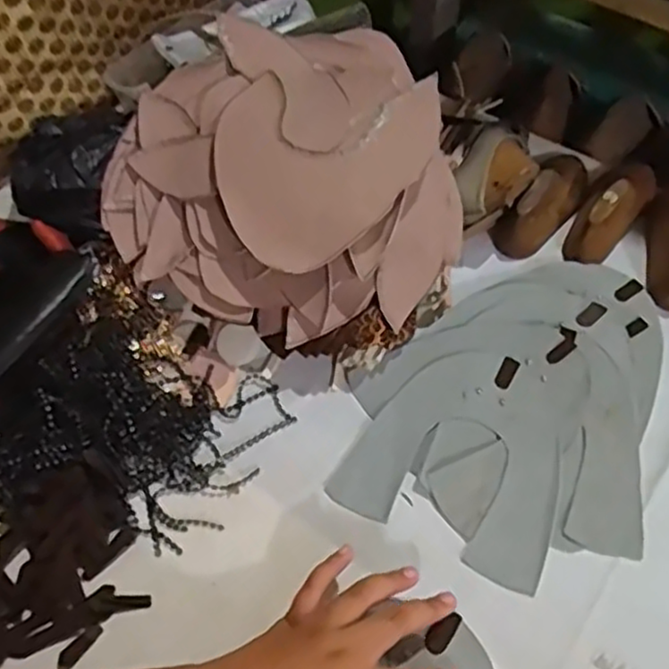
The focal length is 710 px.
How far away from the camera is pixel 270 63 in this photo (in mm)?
583

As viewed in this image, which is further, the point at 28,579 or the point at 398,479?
the point at 398,479

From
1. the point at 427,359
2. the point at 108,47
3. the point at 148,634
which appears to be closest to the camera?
the point at 148,634

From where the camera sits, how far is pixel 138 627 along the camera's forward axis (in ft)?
1.477

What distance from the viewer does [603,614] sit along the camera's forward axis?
46.0 centimetres

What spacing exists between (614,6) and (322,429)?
0.520m

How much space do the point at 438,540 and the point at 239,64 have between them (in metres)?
0.406

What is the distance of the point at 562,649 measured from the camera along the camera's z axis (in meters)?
0.448

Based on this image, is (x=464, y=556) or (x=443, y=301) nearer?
(x=464, y=556)

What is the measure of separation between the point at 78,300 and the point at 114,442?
0.124m

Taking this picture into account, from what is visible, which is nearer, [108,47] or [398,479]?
[398,479]

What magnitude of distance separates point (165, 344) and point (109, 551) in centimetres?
16.6

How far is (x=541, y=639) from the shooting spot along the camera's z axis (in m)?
0.452

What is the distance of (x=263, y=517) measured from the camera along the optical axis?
1.631 ft

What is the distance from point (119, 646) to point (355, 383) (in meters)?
0.247

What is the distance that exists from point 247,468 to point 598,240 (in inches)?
14.25

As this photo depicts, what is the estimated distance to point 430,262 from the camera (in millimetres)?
533

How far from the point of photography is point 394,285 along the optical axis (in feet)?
1.731

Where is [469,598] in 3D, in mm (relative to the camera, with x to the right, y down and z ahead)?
(89, 174, 467)

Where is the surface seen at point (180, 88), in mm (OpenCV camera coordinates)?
(-128, -204, 587)

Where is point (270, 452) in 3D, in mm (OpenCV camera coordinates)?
(-48, 88, 528)

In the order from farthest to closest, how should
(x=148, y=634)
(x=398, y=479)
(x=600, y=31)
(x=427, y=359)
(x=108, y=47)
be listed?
(x=600, y=31)
(x=108, y=47)
(x=427, y=359)
(x=398, y=479)
(x=148, y=634)

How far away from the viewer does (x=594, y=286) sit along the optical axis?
1.992ft
